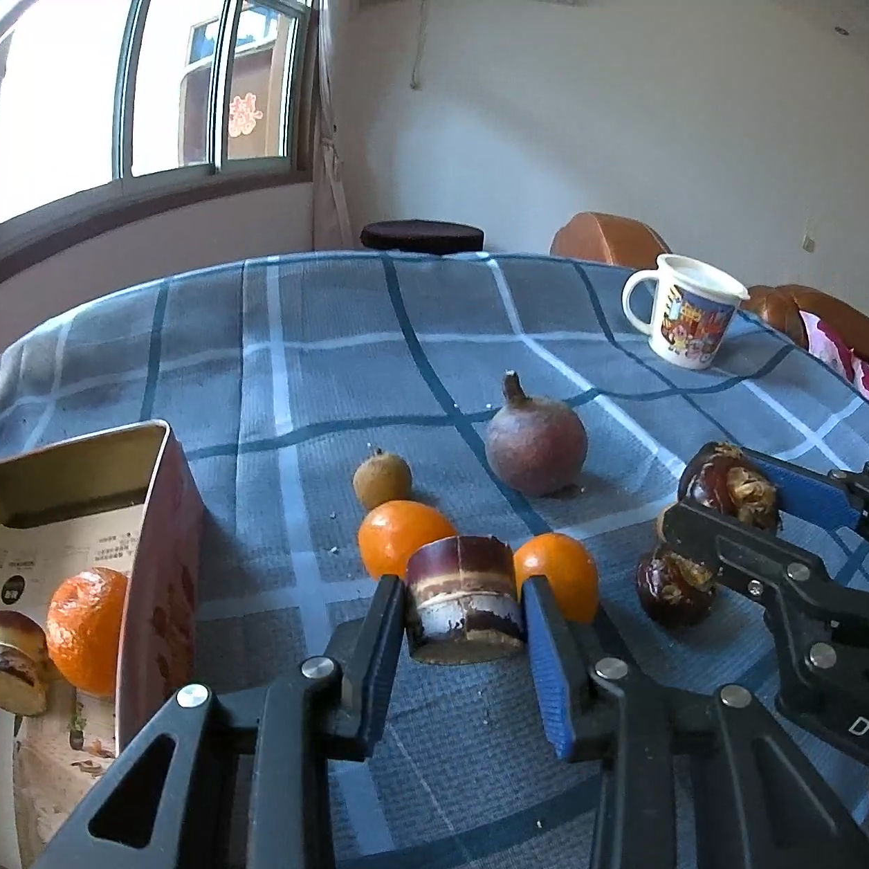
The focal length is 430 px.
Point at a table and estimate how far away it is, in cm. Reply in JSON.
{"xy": [331, 360], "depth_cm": 27.9}
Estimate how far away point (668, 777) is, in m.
0.05
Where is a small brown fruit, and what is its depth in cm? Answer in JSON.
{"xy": [383, 478], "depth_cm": 18.1}
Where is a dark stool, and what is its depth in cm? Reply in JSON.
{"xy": [423, 236], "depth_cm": 175.1}
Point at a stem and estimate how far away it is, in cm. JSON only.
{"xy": [537, 443], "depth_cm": 18.7}
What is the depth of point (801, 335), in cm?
164.4
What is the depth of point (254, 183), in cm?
135.3
